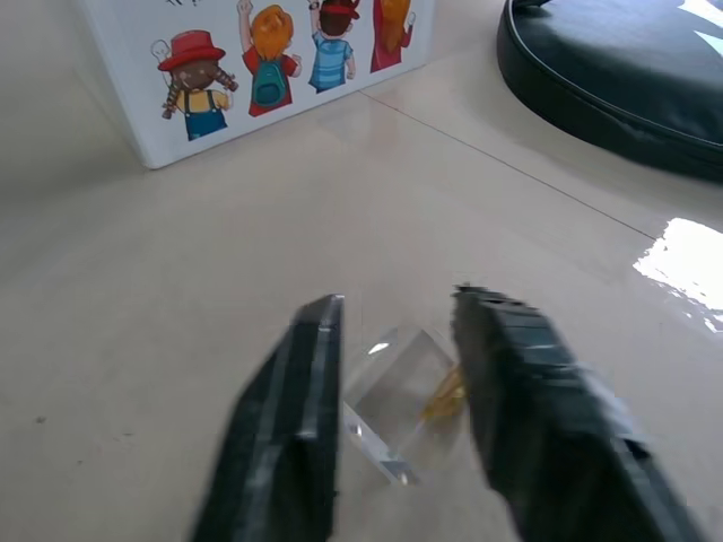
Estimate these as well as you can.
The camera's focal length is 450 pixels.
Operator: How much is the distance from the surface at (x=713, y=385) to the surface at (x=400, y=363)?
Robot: 9.8 cm
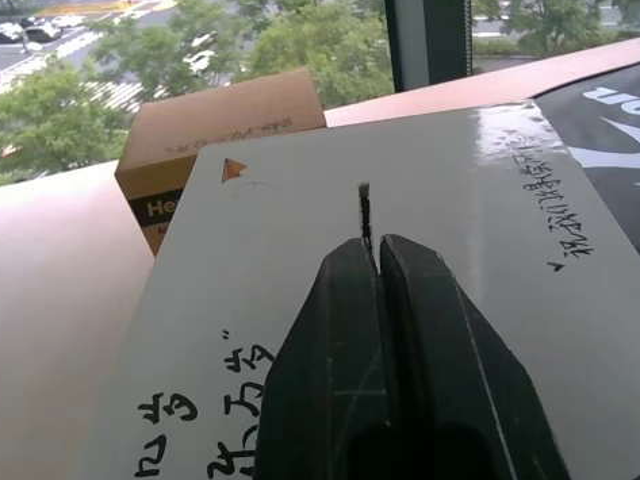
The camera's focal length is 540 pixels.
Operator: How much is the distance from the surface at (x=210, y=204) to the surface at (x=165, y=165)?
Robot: 10.7 cm
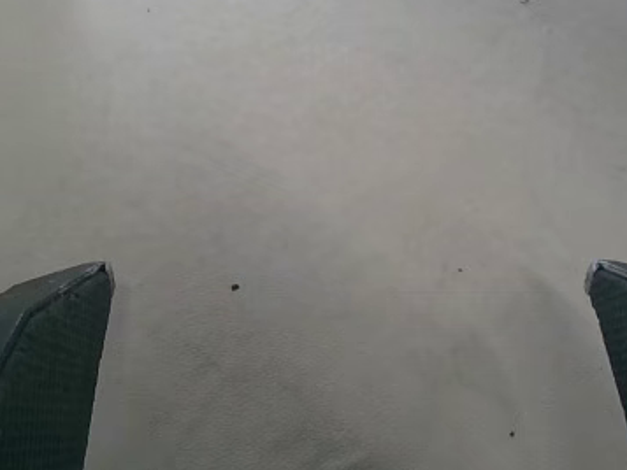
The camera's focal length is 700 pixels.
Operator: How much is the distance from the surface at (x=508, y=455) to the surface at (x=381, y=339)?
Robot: 2.5 cm
